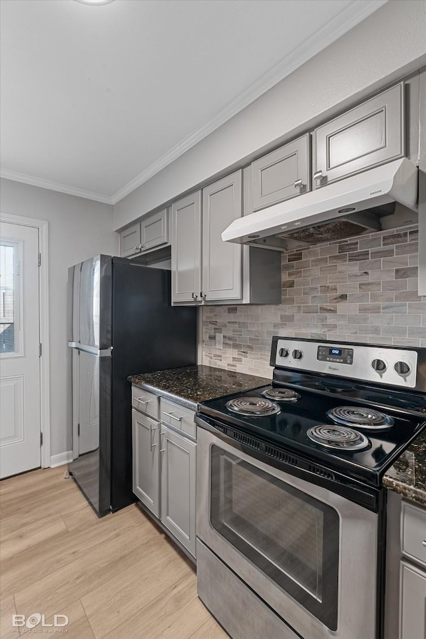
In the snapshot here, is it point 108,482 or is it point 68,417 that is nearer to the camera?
point 108,482

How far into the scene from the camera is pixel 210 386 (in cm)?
186

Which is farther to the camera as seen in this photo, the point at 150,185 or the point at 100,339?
the point at 150,185

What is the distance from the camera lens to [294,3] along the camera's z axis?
1170 millimetres

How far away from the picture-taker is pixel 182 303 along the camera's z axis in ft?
7.52

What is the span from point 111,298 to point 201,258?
651mm

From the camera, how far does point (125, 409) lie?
7.22 feet

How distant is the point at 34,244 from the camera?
2.73m

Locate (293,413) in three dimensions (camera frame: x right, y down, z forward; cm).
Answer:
(35, 41, 137)

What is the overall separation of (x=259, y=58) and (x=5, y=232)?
7.53ft

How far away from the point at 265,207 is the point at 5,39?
1.32 metres

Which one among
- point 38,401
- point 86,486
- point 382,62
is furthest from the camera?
point 38,401

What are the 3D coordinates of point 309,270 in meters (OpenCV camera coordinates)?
(0.56, -0.28, 1.82)

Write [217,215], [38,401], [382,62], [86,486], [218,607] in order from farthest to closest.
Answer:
[38,401], [86,486], [217,215], [218,607], [382,62]

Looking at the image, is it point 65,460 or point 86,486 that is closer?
point 86,486

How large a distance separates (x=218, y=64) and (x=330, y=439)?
1661 millimetres

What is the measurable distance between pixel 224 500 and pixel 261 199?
1.45 m

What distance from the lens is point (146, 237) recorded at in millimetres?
2697

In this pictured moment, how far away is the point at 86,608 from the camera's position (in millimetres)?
1501

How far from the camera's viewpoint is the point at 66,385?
292 cm

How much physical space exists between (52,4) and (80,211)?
6.32 ft

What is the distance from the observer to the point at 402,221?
1.41 meters

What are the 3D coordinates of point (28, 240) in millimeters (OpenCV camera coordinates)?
(-1573, -675, 2705)
